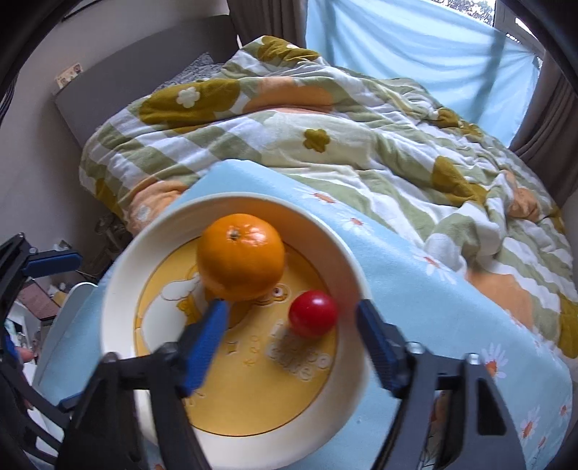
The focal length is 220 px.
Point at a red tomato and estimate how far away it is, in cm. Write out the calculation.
Location: (314, 310)
Edge pixels: (288, 314), (337, 314)
Apparent span = 337 - 288 = 49 px
Real span: about 2.9 cm
Distance from the camera = focal length * real span / apparent span = 220 * 2.9 / 49 = 13.0 cm
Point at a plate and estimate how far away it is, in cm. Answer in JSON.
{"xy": [328, 380], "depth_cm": 12.3}
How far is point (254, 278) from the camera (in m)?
0.127
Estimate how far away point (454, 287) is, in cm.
15.8
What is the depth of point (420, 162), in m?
0.439
